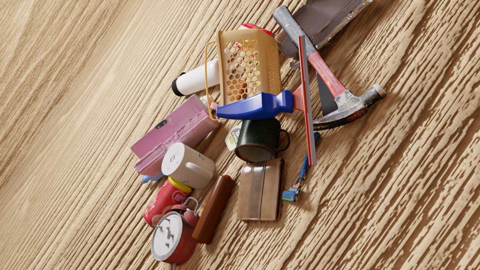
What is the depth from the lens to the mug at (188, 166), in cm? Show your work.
Opposite edges: (164, 154), (212, 178)
Actual size parallel to the image plane ≈ 12.4 cm
Size in pixels = √((212 - 164)² + (178 - 154)²) = 54 px
Focal length ≈ 340 px
Distance = focal length × actual size / size in pixels = 340 × 12.4 / 54 = 78.1 cm
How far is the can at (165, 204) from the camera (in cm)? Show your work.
Opposite edges: (181, 182), (150, 226)
Actual size parallel to the image plane ≈ 13.1 cm
Size in pixels = √((181 - 150)² + (226 - 182)²) = 54 px
Distance = focal length × actual size / size in pixels = 340 × 13.1 / 54 = 82.5 cm
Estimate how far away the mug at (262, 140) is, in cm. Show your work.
Opposite edges: (236, 143), (290, 142)
Actual size parallel to the image plane ≈ 10.8 cm
Size in pixels = √((290 - 236)² + (143 - 142)²) = 54 px
Distance = focal length × actual size / size in pixels = 340 × 10.8 / 54 = 68.0 cm
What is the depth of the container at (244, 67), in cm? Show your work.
Opposite edges: (248, 28), (248, 97)
Actual size parallel to the image plane ≈ 15.3 cm
Size in pixels = 97 - 28 = 69 px
Distance = focal length × actual size / size in pixels = 340 × 15.3 / 69 = 75.4 cm
